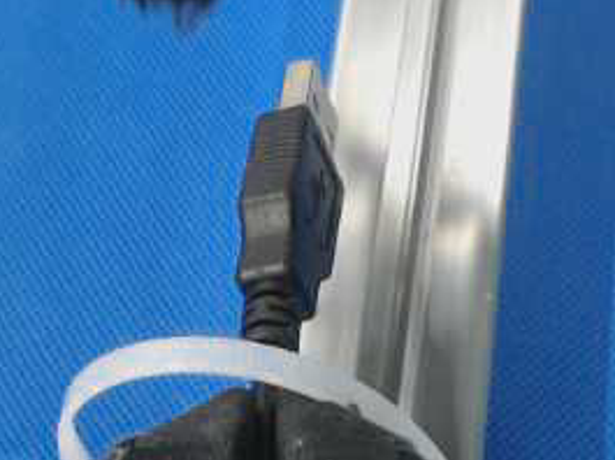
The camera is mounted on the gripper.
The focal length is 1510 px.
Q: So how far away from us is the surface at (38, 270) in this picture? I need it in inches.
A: 10.2 inches
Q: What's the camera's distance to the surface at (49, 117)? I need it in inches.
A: 10.9 inches
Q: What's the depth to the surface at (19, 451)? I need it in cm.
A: 24.2 centimeters
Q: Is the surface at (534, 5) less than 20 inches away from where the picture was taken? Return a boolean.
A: true
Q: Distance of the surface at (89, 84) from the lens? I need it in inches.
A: 11.0 inches
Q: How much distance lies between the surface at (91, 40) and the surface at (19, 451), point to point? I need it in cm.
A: 8.3 centimeters
